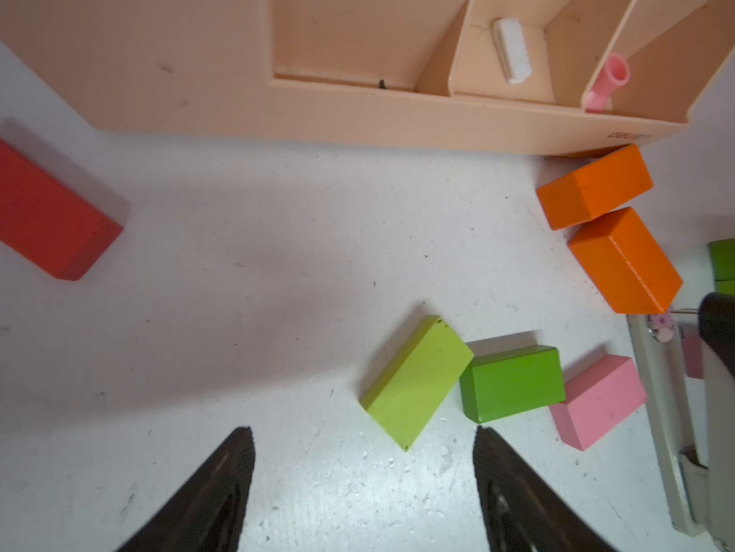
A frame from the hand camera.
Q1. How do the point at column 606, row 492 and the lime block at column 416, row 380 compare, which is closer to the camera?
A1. lime block at column 416, row 380

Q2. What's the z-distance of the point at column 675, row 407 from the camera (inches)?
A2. 8.4

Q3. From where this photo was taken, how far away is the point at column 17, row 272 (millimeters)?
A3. 129

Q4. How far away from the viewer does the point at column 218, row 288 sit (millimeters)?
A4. 150

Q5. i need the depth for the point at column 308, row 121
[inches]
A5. 5.7

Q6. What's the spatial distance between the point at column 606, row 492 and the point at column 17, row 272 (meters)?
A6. 0.337

